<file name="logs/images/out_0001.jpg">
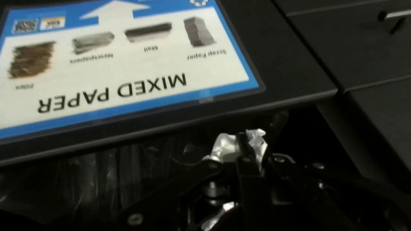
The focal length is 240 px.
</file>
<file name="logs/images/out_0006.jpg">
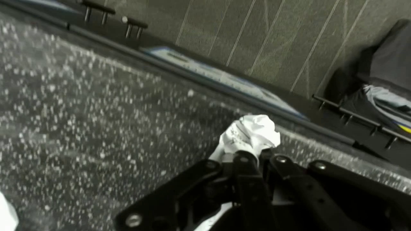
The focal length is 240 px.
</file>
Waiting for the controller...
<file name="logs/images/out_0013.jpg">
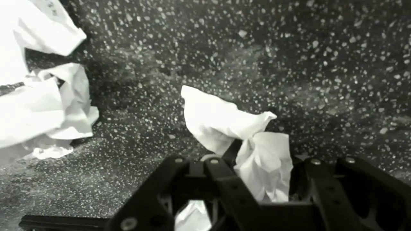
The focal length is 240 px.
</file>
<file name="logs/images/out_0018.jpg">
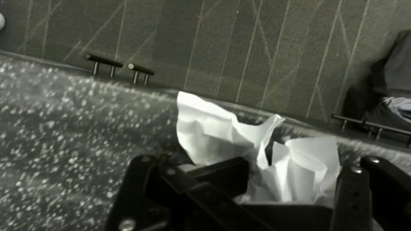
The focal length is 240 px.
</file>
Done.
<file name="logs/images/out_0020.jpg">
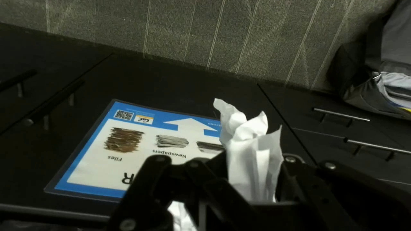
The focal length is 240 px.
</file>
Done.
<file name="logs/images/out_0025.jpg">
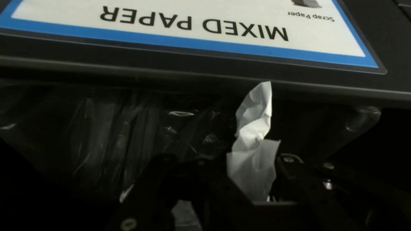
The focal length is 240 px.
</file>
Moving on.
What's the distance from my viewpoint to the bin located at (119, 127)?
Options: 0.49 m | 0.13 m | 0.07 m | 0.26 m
0.49 m
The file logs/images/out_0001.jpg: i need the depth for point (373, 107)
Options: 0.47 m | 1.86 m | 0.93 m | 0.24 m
0.24 m
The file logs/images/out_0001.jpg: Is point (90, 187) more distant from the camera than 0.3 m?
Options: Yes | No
Yes
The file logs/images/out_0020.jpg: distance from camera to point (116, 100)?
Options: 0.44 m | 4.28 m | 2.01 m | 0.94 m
0.44 m
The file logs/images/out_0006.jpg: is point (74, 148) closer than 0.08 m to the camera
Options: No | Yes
No
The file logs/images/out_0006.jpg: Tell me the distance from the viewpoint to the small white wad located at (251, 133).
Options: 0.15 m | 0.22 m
0.15 m
